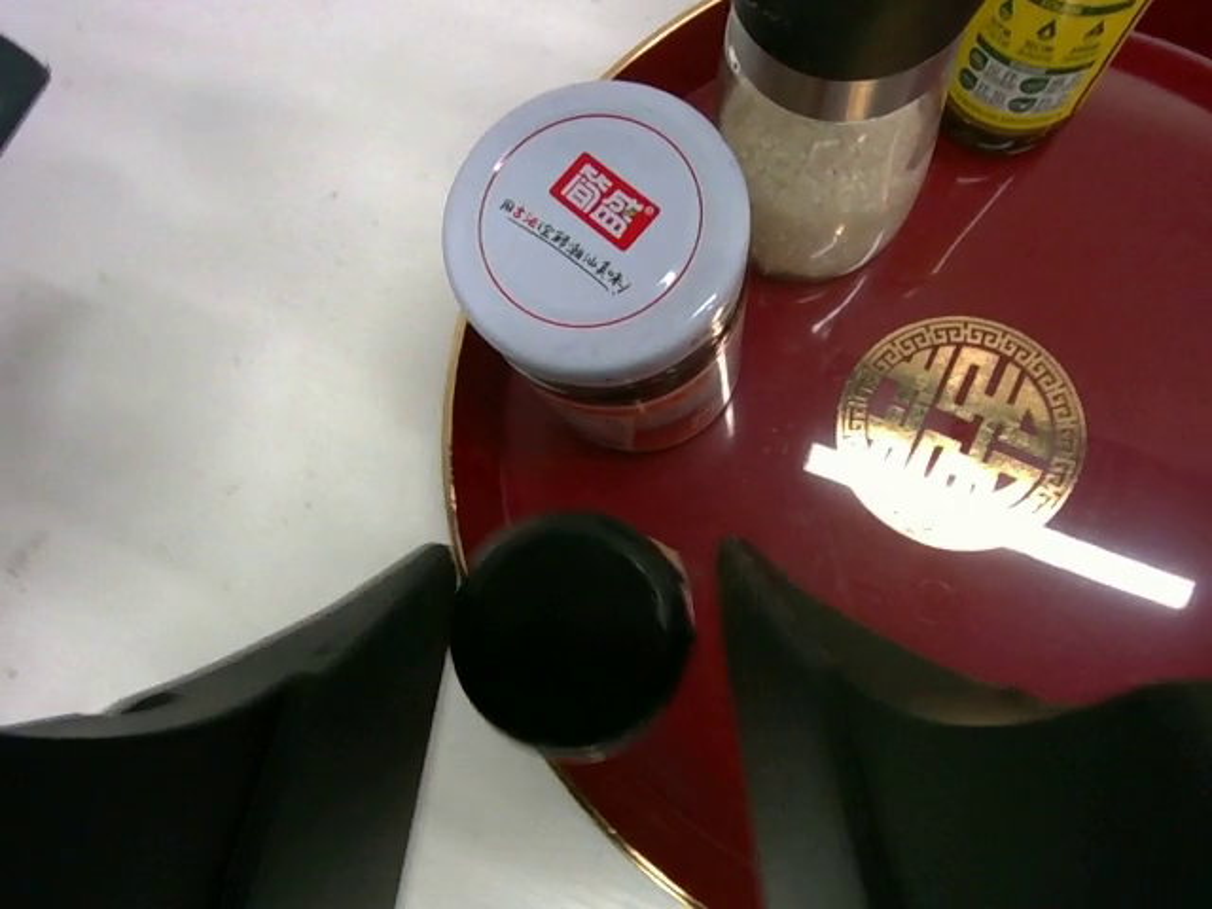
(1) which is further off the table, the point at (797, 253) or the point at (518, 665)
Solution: the point at (518, 665)
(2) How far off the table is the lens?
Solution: around 23.3 cm
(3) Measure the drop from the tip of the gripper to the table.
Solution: around 8.5 cm
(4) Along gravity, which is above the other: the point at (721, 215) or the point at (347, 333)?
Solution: the point at (721, 215)
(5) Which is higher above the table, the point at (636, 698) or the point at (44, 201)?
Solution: the point at (636, 698)
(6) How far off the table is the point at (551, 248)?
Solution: around 9.9 cm
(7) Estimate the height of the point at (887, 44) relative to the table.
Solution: around 10.6 cm
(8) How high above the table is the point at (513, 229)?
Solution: around 9.9 cm
